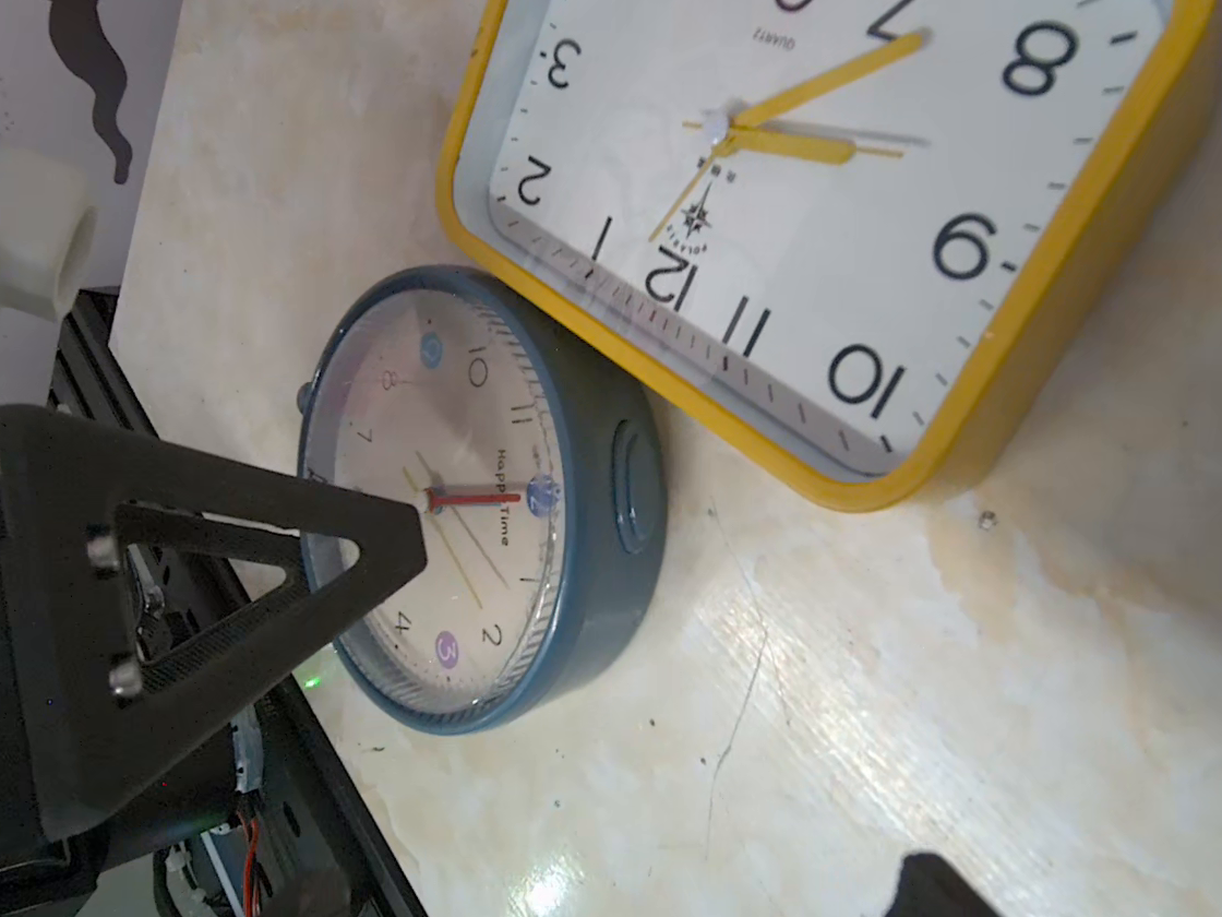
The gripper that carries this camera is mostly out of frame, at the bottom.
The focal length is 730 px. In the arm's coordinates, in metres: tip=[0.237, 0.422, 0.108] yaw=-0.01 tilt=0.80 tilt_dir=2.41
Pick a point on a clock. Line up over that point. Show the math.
Clock: at (468, 415)
Spot straight below the gripper: (874, 735)
Gap right in the image ≈ -0.099 m
Gap up in the image ≈ 0.072 m
Image right, in the arm's axes = (cos(yaw), sin(yaw)) = (cos(-0.01), sin(-0.01)) = (1.000, -0.010)
Image up, in the arm's axes = (-sin(yaw), cos(yaw)) = (0.010, 1.000)
Move = gap right · image right + gap up · image up = -0.099 · (1.000, -0.010) + 0.072 · (0.010, 1.000) = (-0.098, 0.073) m
Target = tip + move = (0.237, 0.422) + (-0.098, 0.073) = (0.139, 0.495) m
Length of the move = √((-0.098)² + 0.073²) = 0.122 m
Already lined up (within 0.02 m)? 0.122 ≥ 0.02, so no
